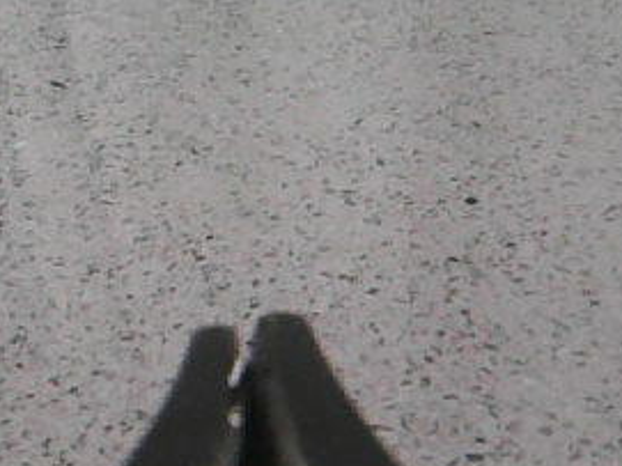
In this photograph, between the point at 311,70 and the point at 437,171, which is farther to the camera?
the point at 311,70

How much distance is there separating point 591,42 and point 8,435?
0.719 ft

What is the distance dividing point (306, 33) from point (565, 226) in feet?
0.392

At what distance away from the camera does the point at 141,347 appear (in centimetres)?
23.2

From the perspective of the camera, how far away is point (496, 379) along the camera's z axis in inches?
8.95

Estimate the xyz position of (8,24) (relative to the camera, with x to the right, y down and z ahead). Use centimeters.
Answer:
(-9.8, -6.7, 35.6)

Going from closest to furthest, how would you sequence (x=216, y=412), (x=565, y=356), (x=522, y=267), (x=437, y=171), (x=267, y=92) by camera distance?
1. (x=216, y=412)
2. (x=565, y=356)
3. (x=522, y=267)
4. (x=437, y=171)
5. (x=267, y=92)

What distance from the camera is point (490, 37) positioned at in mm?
351

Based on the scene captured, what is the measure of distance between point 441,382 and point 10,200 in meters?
0.115

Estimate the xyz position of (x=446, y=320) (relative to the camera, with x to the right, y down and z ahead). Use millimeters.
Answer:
(28, 18, 242)

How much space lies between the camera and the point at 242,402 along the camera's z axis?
9.7 cm

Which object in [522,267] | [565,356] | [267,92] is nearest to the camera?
[565,356]

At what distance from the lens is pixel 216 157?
0.959ft

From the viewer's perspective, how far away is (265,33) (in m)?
0.353

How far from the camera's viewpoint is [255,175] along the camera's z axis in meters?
0.285

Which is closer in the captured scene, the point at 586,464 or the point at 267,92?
the point at 586,464

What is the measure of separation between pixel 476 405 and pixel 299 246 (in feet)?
0.193

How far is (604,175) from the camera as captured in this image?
288 mm

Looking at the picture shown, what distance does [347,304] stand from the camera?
245mm

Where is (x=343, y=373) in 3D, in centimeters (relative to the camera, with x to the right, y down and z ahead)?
(0.6, 2.7, 22.7)

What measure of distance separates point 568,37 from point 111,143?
5.85 inches

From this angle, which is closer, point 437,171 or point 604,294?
point 604,294

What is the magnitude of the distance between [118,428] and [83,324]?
1.21 inches
